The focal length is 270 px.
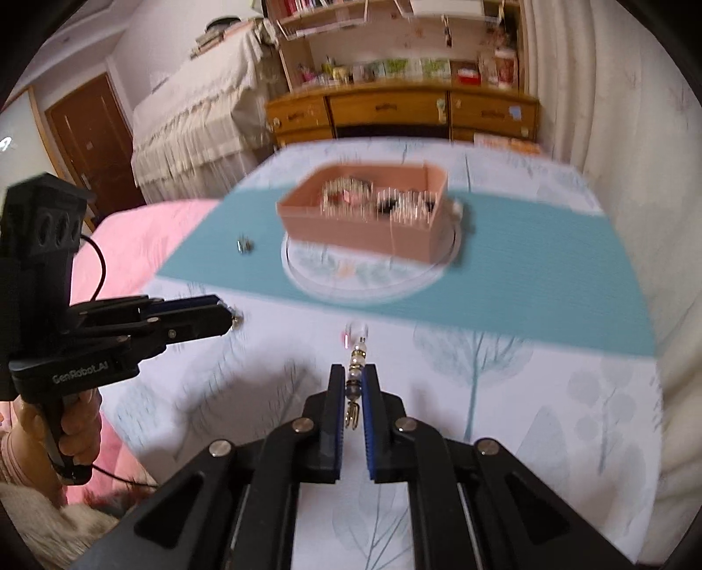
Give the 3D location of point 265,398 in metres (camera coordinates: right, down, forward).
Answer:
(-0.068, 0.076, 0.193)

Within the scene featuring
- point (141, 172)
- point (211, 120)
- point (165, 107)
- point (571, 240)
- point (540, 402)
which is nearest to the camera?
point (540, 402)

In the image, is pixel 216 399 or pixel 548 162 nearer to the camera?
pixel 216 399

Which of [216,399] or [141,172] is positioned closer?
[216,399]

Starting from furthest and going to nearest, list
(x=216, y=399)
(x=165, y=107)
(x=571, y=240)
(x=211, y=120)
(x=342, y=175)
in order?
1. (x=165, y=107)
2. (x=211, y=120)
3. (x=342, y=175)
4. (x=571, y=240)
5. (x=216, y=399)

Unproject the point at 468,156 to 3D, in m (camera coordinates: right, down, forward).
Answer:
(0.204, -0.255, 0.390)

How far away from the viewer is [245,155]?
114.7cm

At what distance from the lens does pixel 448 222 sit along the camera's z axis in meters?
0.284

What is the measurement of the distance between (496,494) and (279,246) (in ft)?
1.026

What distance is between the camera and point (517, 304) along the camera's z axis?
7.99 inches

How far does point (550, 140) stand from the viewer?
0.612 m

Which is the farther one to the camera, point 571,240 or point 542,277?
point 571,240

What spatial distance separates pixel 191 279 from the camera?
310 millimetres

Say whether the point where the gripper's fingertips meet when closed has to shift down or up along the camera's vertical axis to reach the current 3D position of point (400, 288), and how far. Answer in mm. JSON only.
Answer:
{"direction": "up", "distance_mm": 48}

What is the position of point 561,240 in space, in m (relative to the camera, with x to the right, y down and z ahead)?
(0.245, -0.073, 0.238)

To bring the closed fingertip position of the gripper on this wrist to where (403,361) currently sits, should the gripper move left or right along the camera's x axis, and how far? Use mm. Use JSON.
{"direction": "right", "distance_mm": 37}

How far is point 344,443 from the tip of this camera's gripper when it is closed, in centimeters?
6.9

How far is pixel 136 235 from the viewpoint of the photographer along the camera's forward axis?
0.794 m

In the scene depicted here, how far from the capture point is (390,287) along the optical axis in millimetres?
240

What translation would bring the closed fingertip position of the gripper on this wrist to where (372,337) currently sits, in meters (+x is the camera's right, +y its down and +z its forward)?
(0.015, -0.008, 0.082)

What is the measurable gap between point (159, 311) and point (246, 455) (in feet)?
0.408

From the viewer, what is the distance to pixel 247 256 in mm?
312

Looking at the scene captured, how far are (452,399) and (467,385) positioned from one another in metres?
0.016

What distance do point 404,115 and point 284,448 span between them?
111.8cm

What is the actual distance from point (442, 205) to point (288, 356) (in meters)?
0.204

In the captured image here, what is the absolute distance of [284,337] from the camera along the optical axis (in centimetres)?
22.7

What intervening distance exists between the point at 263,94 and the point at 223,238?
47.97 inches
